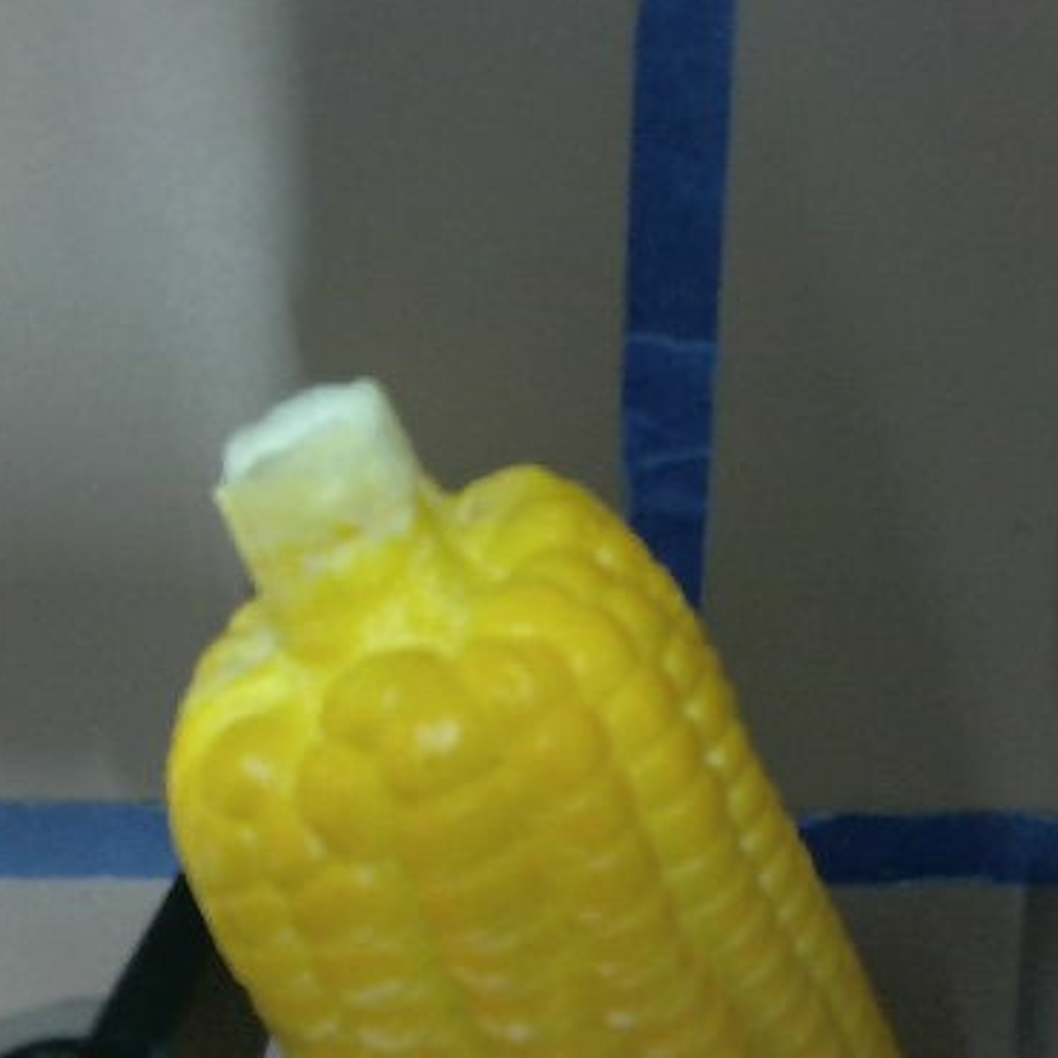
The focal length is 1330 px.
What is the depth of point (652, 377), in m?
0.14
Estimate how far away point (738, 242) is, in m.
0.14
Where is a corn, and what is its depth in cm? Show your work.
Location: (500, 830)
Edges: (203, 913), (721, 669)
Apparent size = sqrt((721 - 203)**2 + (913 - 669)**2) = 573 px
Real size ~ 4.7 cm
Distance from the camera = focal length * real size / apparent size = 1330 * 4.7 / 573 = 10.9 cm
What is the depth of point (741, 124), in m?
0.14
